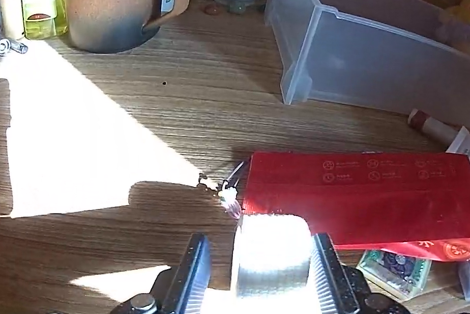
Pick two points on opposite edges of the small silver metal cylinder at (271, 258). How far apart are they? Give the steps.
Real size ≈ 3.1 cm
Edge pixels: (268, 295), (275, 215)
Size in the image = √((275 − 268)² + (295 − 215)²) = 80 px
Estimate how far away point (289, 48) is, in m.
0.23
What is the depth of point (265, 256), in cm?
10.8
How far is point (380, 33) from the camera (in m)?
0.18
